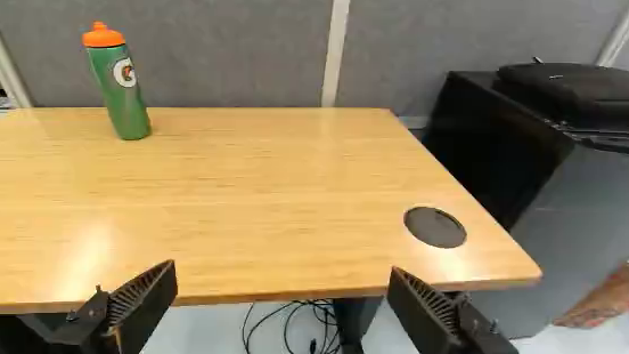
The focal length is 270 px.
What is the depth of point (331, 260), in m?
0.381
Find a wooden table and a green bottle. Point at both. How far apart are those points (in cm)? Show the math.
Wooden table: at (248, 176), depth ~ 52.6 cm
Green bottle: at (123, 91), depth ~ 55.5 cm
Gap across the image ~ 31.5 cm
Depth gap = 55.5 - 52.6 = 2.9 cm
Distance = sqrt(gap across the image**2 + depth gap**2) = sqrt(31.5**2 + 2.9**2) = 31.6 cm
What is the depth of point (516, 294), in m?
0.758
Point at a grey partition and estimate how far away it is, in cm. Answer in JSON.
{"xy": [214, 17], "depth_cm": 66.9}
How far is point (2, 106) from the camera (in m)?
2.314
